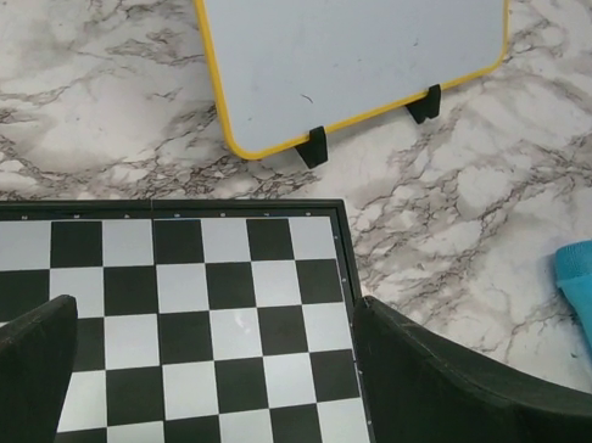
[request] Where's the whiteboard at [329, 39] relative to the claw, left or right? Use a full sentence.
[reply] Relative to the end effector, the whiteboard at [329, 39] falls on the right.
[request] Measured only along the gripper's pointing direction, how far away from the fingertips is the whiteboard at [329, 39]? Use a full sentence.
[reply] Depth-wise, along the approach, the whiteboard at [329, 39] lies in front of the fingers by 291 mm.
